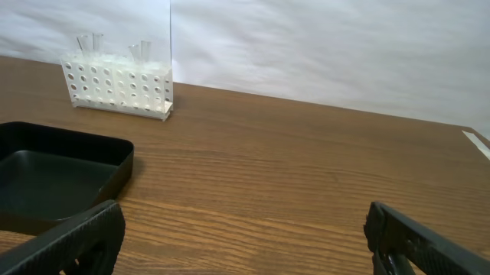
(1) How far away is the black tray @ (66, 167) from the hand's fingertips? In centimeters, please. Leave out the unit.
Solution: 33.4
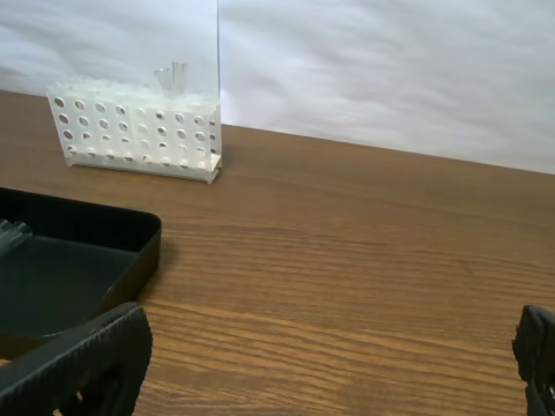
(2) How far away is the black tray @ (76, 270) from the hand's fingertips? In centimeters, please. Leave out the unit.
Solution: 31.0
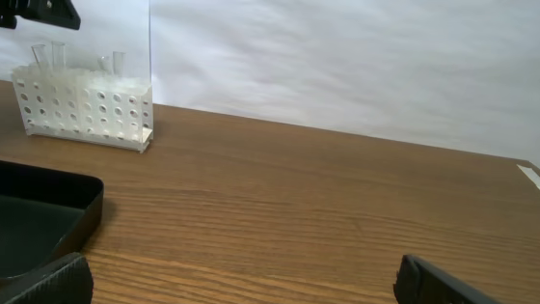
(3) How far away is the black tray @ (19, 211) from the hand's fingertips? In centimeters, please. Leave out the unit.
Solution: 33.4
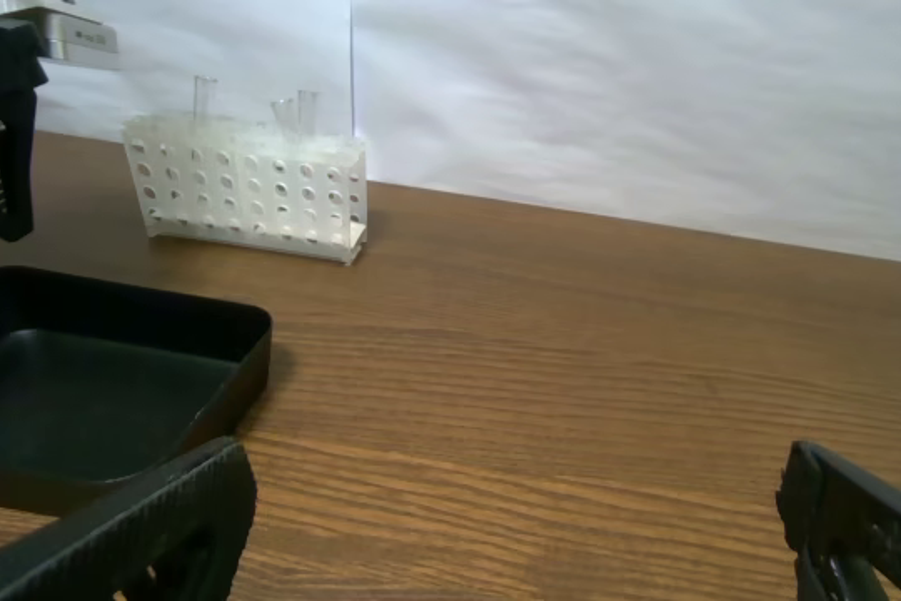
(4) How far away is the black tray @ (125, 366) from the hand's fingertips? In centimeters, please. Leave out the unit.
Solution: 33.5
